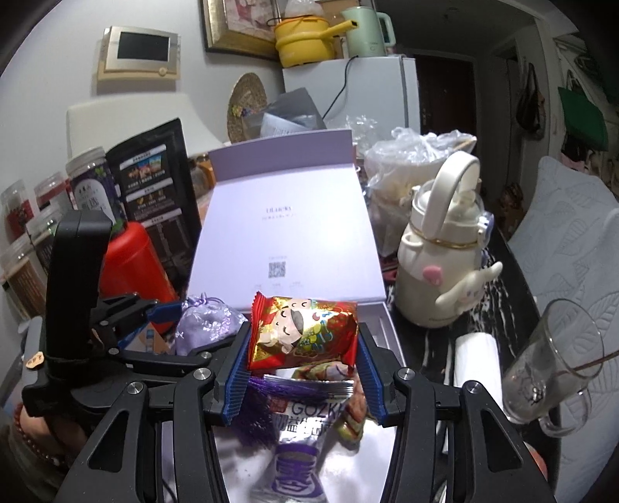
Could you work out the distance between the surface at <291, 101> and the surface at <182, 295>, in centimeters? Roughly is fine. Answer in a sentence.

As the crow flies, the surface at <291, 101> to the surface at <182, 295> is 42 centimeters.

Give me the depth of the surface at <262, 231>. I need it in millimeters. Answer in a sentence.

The camera is separated from the surface at <262, 231> by 289 millimeters.

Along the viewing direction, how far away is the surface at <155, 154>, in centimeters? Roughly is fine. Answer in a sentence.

The z-distance from the camera to the surface at <155, 154> is 27 centimeters.

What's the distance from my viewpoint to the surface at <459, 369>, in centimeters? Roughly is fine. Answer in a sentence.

From the lens, the surface at <459, 369> is about 19 centimeters away.

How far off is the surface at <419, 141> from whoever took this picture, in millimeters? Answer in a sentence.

Looking through the camera, the surface at <419, 141> is about 285 millimeters away.

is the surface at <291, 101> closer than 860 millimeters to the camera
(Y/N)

Y.

